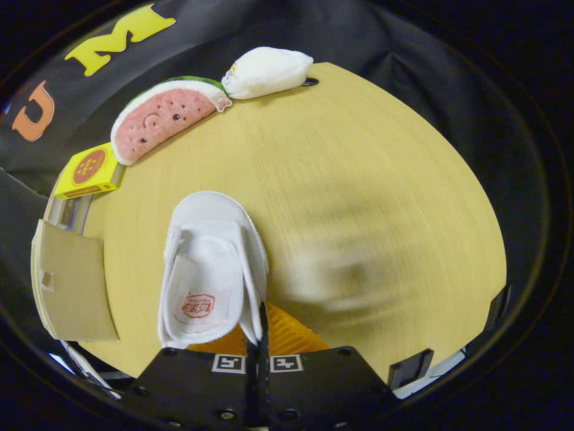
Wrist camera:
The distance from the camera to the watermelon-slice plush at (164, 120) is 28 centimeters.
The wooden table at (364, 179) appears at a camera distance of 23 centimeters.
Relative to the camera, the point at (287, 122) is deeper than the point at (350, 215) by 8 centimeters.
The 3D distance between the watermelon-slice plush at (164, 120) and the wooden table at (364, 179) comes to 38 centimeters.
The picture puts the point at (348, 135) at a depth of 26 centimeters.
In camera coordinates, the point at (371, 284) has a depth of 18 centimeters.
